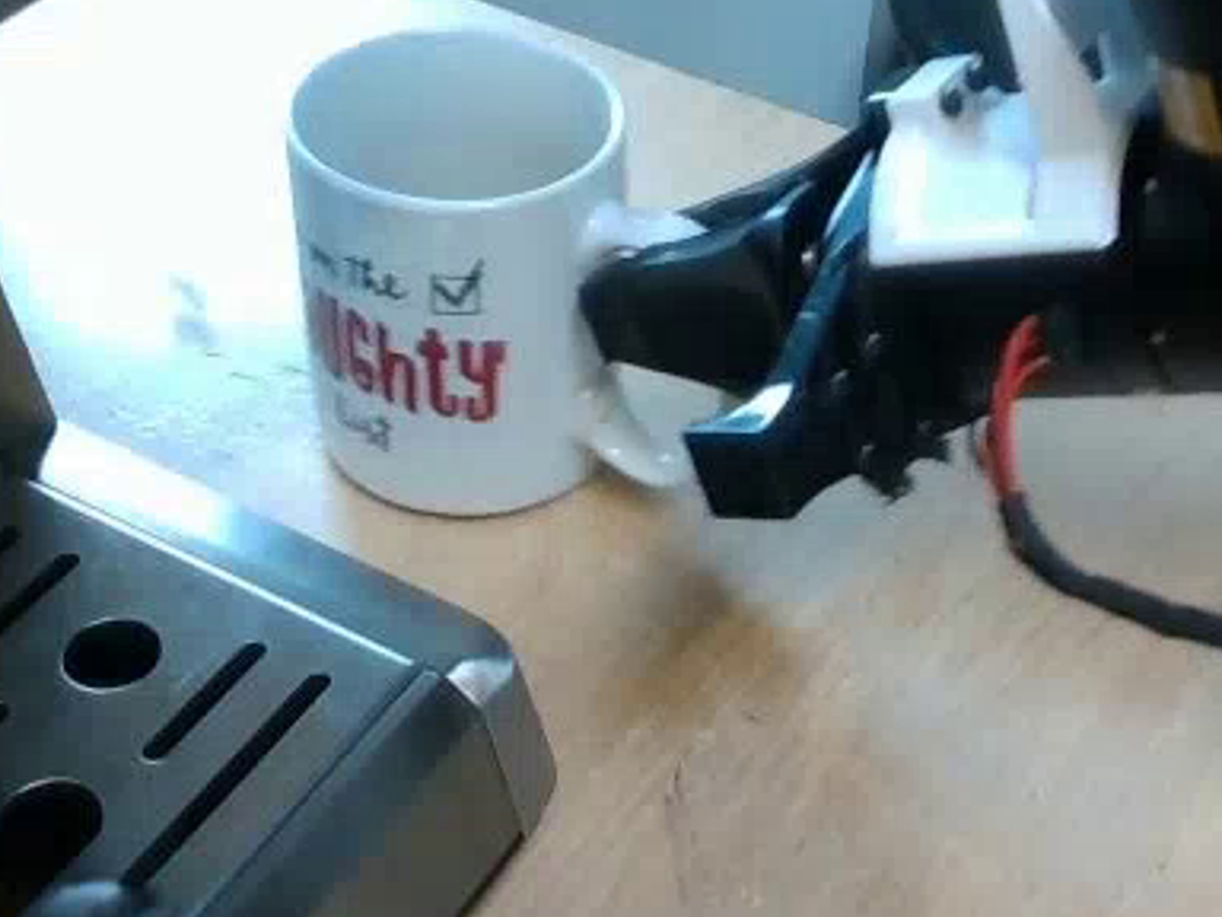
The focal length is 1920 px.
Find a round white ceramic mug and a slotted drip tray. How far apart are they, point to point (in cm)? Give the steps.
Round white ceramic mug: pixel (456, 157), depth: about 48.8 cm
Slotted drip tray: pixel (52, 702), depth: about 37.0 cm
Offset across the image: about 14.4 cm
Depth offset = 48.8 - 37.0 = 11.8 cm
Straight-line distance = sqrt(offset across the image^2 + depth offset^2) = sqrt(14.4^2 + 11.8^2) = 18.6 cm
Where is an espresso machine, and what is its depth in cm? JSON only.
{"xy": [74, 797], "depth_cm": 35.7}
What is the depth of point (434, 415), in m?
0.458
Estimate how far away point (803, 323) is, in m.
0.367
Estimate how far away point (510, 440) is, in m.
0.472
